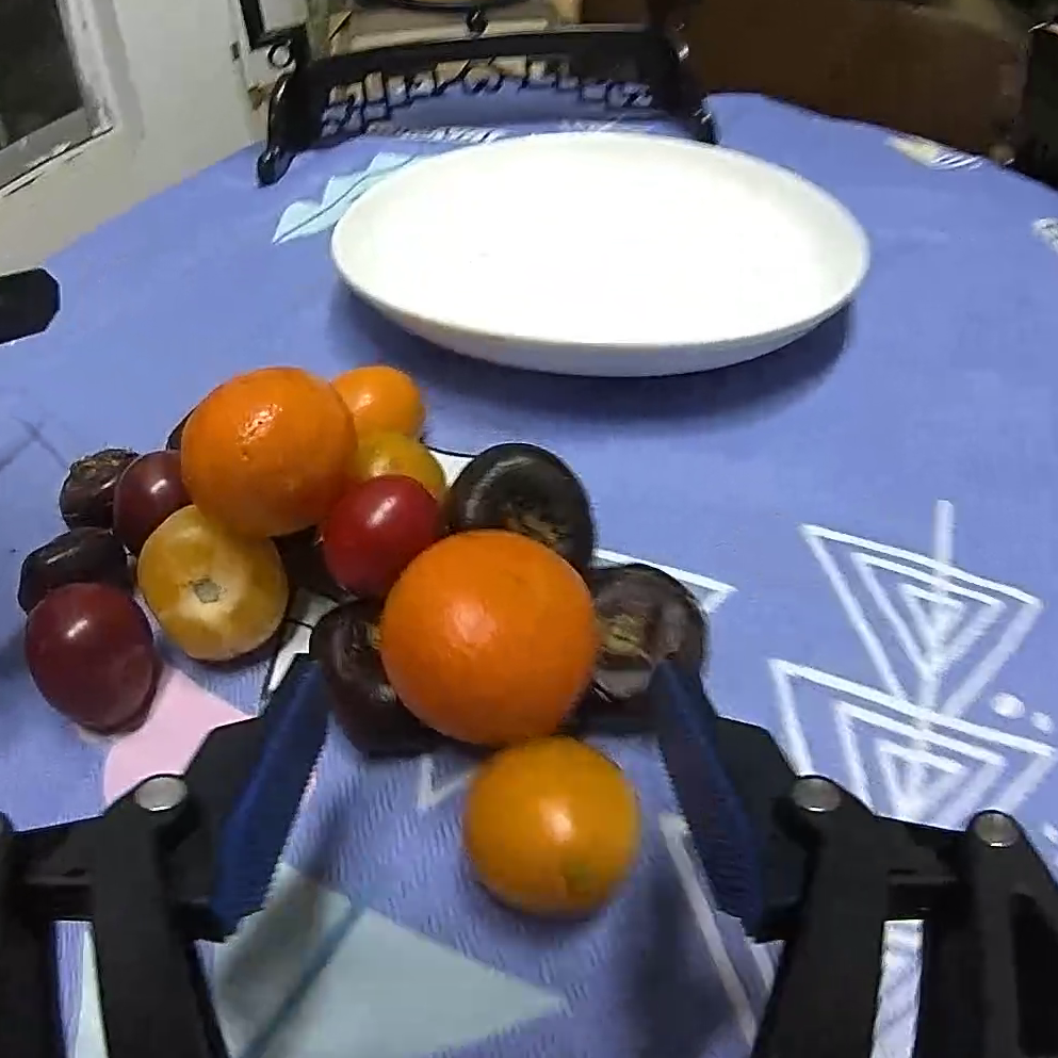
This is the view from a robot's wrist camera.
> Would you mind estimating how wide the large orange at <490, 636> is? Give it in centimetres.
Approximately 4.2 cm.
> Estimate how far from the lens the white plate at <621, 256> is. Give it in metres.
Roughly 0.310 m from the viewpoint.
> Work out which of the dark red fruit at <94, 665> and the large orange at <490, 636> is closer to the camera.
The large orange sits closer.
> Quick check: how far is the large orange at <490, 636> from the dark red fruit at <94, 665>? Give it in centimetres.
That's roughly 10.9 cm.
